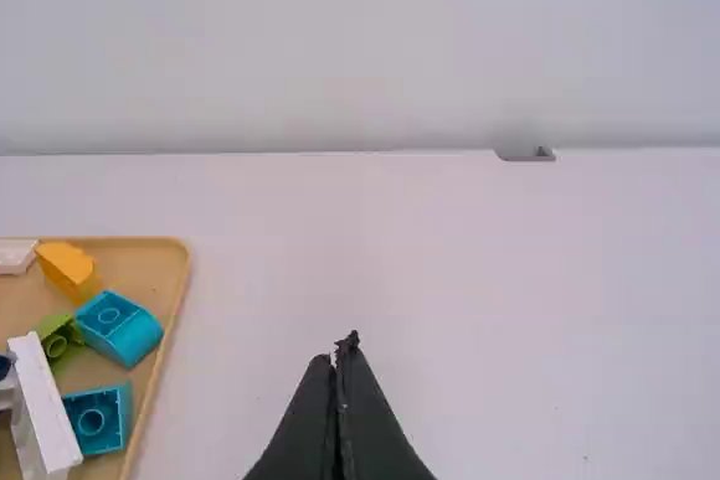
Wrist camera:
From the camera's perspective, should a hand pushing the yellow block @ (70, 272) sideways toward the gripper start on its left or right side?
left

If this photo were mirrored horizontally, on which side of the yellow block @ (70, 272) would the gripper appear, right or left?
left

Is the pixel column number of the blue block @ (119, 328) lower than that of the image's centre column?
yes

